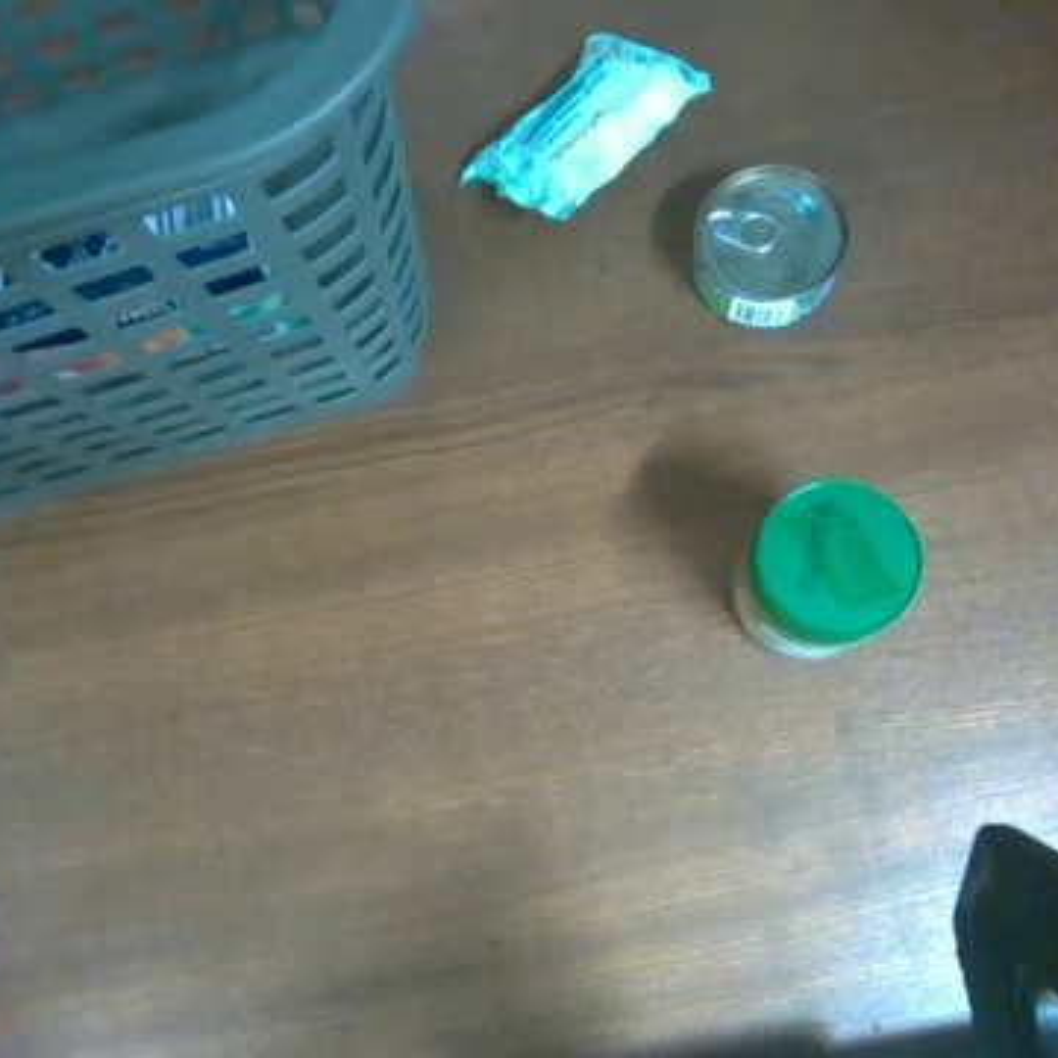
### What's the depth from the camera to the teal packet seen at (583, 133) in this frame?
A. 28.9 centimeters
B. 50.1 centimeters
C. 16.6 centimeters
B. 50.1 centimeters

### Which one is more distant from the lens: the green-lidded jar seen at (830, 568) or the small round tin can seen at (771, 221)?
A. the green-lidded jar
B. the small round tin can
B. the small round tin can

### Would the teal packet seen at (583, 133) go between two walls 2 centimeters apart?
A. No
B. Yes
A. No

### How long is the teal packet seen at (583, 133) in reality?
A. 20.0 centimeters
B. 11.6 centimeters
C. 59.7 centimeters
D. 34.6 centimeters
B. 11.6 centimeters

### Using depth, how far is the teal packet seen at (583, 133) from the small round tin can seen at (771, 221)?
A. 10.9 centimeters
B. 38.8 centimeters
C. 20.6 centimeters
A. 10.9 centimeters

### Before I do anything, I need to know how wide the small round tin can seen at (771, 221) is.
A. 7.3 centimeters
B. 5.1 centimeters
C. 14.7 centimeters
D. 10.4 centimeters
A. 7.3 centimeters

